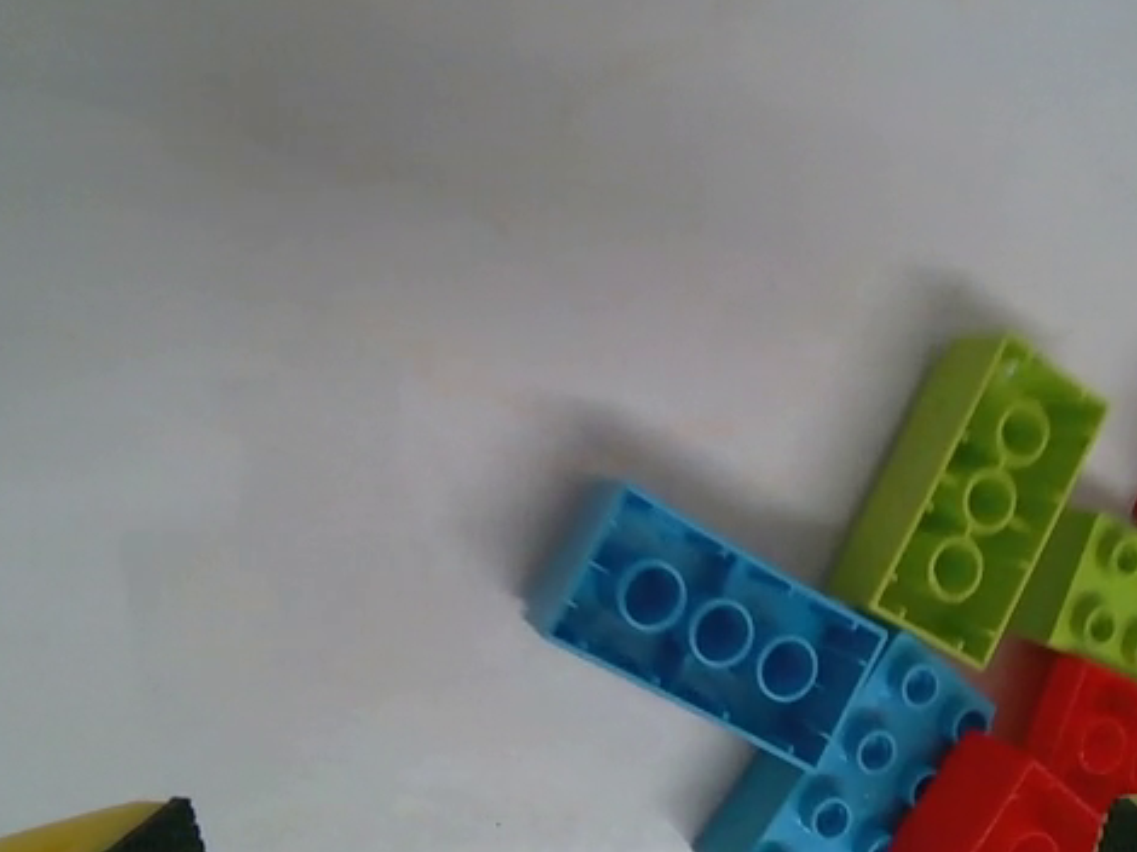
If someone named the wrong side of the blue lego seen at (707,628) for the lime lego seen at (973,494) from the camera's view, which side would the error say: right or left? Left
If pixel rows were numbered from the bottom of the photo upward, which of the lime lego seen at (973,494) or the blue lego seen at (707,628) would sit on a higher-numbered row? The lime lego
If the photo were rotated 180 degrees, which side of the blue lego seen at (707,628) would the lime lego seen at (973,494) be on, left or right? Left
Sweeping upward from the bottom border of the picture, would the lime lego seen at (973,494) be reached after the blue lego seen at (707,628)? Yes
